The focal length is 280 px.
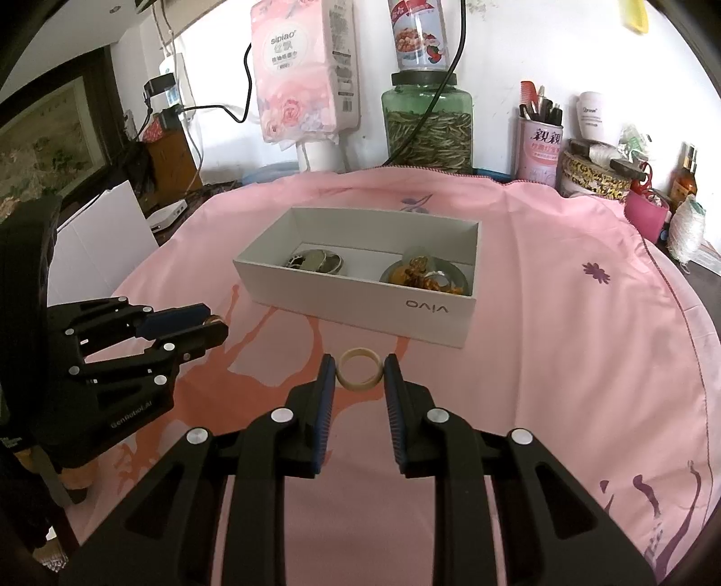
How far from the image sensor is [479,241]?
0.606 feet

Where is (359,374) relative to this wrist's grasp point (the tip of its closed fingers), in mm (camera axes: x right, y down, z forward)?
(0, 10, 30)

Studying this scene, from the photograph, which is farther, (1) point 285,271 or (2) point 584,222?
(2) point 584,222

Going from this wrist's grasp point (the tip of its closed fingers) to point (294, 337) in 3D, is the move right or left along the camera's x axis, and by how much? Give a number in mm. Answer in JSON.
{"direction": "left", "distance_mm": 50}

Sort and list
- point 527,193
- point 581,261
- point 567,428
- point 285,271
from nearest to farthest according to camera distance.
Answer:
point 567,428 < point 285,271 < point 581,261 < point 527,193

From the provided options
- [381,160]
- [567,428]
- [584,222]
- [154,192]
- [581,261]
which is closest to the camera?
[567,428]

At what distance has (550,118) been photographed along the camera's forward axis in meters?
0.229

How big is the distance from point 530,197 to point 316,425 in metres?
0.353

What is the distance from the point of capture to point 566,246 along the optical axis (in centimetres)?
23.5

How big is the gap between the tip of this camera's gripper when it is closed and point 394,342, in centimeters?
6.4

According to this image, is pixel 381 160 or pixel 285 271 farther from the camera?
pixel 381 160

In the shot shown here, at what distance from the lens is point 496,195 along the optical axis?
1.012ft

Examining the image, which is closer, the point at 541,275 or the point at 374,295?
the point at 374,295

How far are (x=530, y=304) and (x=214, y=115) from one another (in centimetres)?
67.5

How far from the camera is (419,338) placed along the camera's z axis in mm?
184

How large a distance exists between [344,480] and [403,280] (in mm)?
137

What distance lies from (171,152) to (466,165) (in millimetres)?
2156

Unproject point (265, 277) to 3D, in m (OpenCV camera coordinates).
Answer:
(-0.072, -0.013, 0.206)

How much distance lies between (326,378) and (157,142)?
94.88 inches

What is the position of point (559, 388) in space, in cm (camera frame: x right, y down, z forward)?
(12.9, 6.0, 13.6)

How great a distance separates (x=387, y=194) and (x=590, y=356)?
28.1cm

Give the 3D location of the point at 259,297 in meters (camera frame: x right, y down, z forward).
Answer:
(-0.086, 0.002, 0.231)

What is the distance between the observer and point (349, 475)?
0.126 meters

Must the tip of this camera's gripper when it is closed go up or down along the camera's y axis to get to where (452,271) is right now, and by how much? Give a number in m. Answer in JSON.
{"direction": "up", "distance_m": 0.056}

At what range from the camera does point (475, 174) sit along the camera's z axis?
0.366 metres

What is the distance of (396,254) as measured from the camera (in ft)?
0.843

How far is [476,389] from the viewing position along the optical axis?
15.2 centimetres
